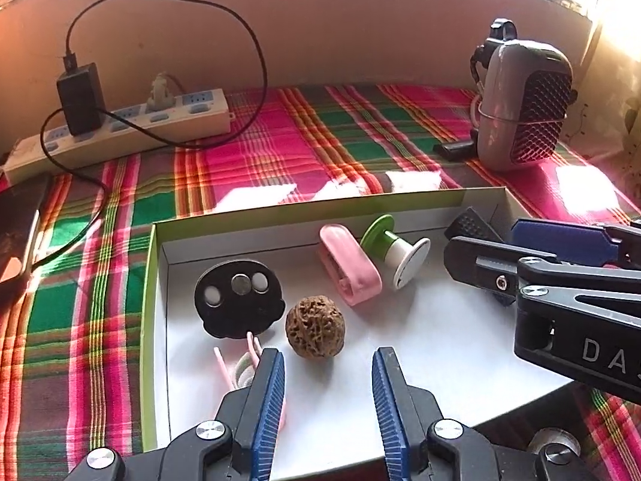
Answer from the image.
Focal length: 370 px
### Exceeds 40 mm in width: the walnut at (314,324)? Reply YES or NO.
NO

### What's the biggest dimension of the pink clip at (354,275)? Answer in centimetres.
around 4.9 cm

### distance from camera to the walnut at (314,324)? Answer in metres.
The depth is 0.168 m.

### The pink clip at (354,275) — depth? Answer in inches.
About 7.7 in from the camera.

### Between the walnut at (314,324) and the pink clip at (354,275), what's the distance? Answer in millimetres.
Looks like 40 mm.

